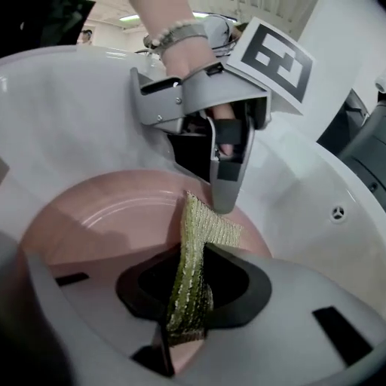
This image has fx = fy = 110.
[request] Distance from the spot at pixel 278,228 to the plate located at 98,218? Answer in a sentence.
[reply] I'd say 23.8 cm.
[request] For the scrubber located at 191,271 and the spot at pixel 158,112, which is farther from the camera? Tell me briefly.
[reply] Probably the spot at pixel 158,112.
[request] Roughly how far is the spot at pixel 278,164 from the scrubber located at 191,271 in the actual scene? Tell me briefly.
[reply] Around 21.0 cm.
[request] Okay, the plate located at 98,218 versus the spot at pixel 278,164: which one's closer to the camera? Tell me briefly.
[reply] The plate located at 98,218.
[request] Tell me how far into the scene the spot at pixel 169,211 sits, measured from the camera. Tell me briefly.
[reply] About 12.8 cm.
